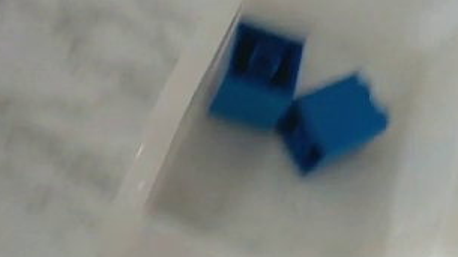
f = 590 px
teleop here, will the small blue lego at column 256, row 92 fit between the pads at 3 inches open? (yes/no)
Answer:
yes
